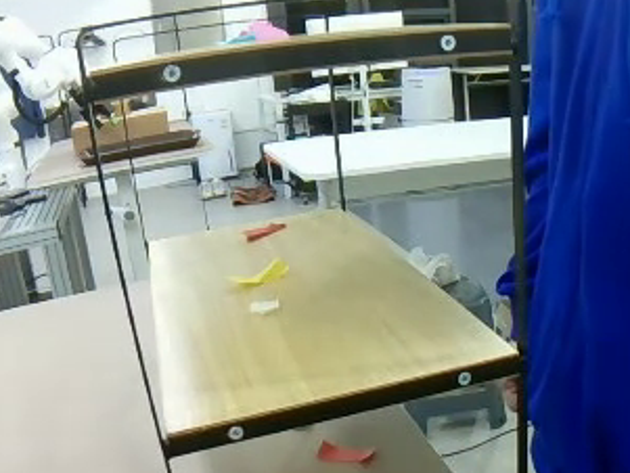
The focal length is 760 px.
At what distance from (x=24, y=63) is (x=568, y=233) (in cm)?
234.9

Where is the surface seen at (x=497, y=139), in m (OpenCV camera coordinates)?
(0.527, -0.295, 2.162)

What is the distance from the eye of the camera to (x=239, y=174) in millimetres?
6433

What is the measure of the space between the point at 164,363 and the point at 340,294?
144 millimetres

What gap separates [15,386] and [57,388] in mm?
68

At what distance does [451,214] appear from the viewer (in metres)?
2.544

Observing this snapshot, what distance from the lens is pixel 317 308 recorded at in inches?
20.27

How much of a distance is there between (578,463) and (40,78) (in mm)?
2308

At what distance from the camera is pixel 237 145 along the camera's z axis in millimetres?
6331

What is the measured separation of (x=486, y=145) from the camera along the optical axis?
2085mm

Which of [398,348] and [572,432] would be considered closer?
[398,348]

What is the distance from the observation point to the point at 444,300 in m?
0.503

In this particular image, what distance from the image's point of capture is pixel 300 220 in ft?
2.481

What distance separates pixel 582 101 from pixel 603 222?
0.097 m

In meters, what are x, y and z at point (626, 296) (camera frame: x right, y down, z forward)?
(0.212, 0.037, 0.481)

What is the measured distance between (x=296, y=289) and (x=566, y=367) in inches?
8.68

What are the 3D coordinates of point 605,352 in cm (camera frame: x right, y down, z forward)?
(20.8, 8.0, 50.5)

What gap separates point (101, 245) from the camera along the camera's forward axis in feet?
11.826

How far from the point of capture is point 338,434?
662 millimetres
